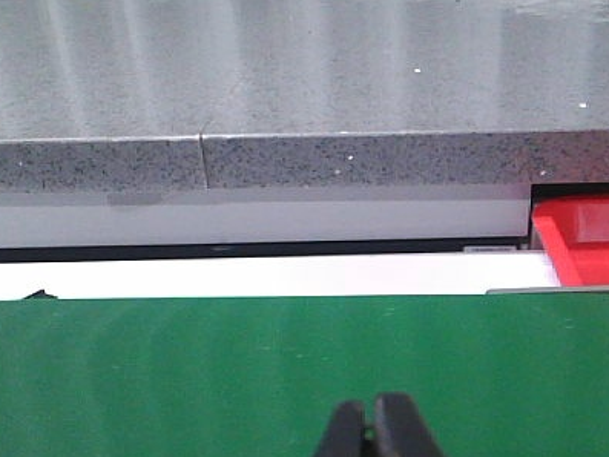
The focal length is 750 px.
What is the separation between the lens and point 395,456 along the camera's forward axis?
91 mm

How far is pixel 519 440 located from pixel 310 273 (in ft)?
0.910

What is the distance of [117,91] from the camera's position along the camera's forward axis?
2.028 ft

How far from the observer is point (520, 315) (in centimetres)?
33.3

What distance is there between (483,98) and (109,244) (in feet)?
0.966

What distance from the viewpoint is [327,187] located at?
524 mm

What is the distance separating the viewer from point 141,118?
1.802 ft

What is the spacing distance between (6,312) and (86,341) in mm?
53

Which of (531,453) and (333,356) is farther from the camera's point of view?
(333,356)

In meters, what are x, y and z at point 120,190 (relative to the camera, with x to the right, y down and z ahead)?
(-0.125, -0.025, 0.531)

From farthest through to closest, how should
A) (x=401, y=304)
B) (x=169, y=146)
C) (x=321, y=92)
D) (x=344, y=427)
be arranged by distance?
(x=321, y=92) → (x=169, y=146) → (x=401, y=304) → (x=344, y=427)

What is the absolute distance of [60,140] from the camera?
51.9 cm

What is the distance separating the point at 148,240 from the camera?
563mm

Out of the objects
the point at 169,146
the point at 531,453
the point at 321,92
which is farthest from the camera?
the point at 321,92

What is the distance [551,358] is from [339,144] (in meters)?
0.238

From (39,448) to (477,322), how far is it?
18.3cm

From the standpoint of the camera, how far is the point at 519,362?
0.302 m

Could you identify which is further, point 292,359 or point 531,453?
point 292,359

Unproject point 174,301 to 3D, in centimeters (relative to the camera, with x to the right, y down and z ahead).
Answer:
(-6.2, 3.5, 36.8)

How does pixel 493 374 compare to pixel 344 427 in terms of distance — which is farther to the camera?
pixel 493 374

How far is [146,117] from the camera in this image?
0.552 meters

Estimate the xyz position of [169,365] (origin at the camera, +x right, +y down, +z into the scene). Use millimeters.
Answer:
(-56, 58, 321)

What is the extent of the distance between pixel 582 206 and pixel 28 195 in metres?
0.388
